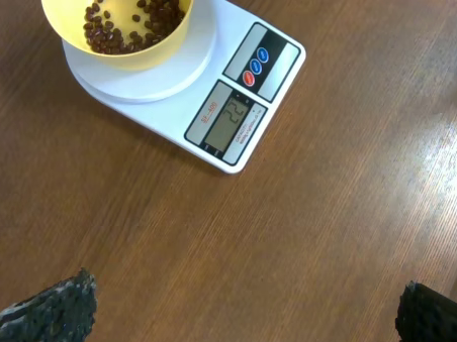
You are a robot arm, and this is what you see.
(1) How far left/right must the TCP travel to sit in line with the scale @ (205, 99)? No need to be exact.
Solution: Left by 44 mm
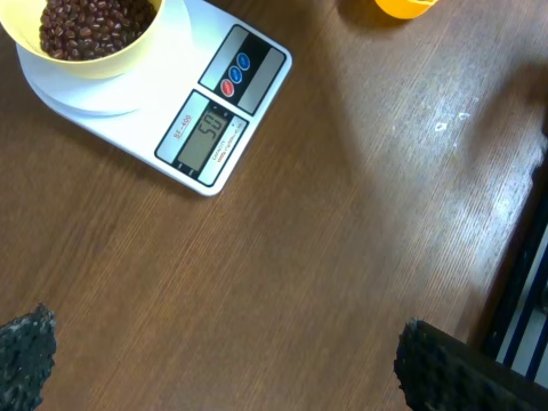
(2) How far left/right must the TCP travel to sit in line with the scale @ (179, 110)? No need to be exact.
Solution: Left by 44 mm
